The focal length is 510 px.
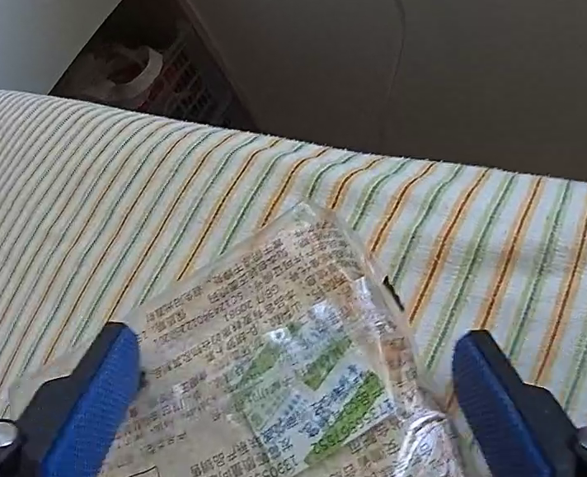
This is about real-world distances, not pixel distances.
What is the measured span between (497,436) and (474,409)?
0.038ft

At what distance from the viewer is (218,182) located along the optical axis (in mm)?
183

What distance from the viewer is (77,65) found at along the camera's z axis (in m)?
0.666

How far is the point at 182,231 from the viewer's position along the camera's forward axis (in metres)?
0.180

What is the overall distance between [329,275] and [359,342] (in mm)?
20

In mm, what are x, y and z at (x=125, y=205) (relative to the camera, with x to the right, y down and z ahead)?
(-67, -13, 196)

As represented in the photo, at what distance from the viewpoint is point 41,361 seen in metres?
0.177

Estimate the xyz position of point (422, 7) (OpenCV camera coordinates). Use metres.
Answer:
(0.136, -0.240, 0.480)

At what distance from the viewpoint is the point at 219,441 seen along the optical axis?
102 mm

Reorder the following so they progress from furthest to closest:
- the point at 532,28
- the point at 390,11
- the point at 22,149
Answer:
the point at 390,11, the point at 532,28, the point at 22,149

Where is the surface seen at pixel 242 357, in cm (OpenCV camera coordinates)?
(-1.1, 2.7, 11.3)

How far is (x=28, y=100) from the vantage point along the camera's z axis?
0.901 feet

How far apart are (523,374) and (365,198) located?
7.3 cm

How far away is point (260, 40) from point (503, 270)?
61.5 centimetres

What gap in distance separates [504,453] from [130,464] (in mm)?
81

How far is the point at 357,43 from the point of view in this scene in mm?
582

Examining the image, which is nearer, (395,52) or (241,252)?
(241,252)

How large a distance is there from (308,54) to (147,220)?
0.522 metres

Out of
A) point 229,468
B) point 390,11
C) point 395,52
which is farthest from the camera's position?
point 395,52

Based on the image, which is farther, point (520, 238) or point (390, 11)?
point (390, 11)

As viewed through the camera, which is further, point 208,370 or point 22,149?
point 22,149

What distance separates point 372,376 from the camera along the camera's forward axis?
9.8cm

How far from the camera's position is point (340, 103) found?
71.3 centimetres
